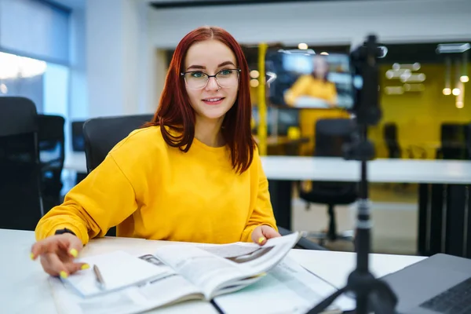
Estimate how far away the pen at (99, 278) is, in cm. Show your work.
Edge pixels: (93, 264), (103, 289)
True span across the line of sight ≈ 5.0 cm
Apparent span = √((103 − 93)² + (289 − 264)²) = 27 px
Focal length ≈ 410 px
Depth = focal length × true span ÷ apparent span = 410 × 5.0 ÷ 27 = 75.9 cm
